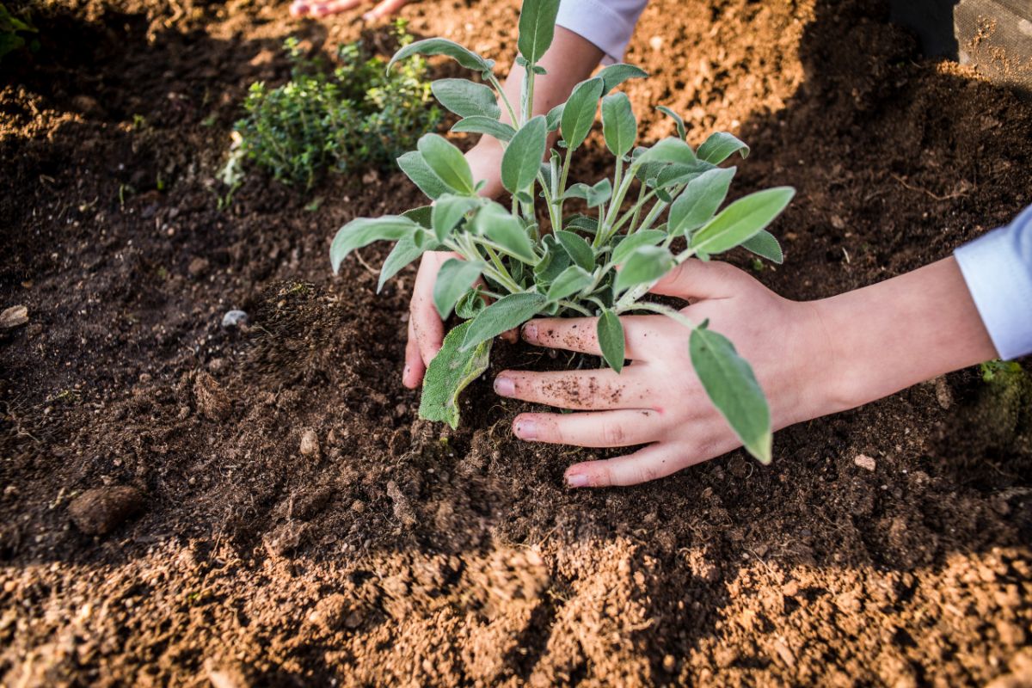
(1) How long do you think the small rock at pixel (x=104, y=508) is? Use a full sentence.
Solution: The true length of the small rock at pixel (x=104, y=508), not its pixel size, is 3.6 cm.
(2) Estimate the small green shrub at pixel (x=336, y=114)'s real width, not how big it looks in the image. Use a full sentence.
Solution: The small green shrub at pixel (x=336, y=114) has a width of 13.8 cm.
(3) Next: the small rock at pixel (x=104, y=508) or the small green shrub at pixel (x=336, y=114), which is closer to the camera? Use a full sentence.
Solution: For the small rock at pixel (x=104, y=508) versus the small green shrub at pixel (x=336, y=114), closer to the camera is the small rock.
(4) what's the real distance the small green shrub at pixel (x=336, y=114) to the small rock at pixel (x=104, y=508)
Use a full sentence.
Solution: Going straight from the small green shrub at pixel (x=336, y=114) to the small rock at pixel (x=104, y=508) covers 30.0 cm.
